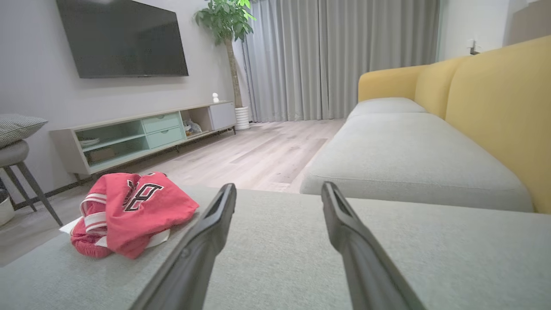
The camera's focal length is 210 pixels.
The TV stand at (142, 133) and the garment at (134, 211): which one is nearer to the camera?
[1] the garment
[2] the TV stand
1
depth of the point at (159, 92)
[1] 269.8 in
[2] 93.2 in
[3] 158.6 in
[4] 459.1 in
2
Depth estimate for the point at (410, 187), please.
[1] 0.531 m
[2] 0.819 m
1
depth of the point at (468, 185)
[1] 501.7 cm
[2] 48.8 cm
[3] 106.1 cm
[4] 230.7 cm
2
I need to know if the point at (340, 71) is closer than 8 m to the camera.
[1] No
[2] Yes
2
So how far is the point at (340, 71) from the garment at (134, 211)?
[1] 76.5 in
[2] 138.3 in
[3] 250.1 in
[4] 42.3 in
2
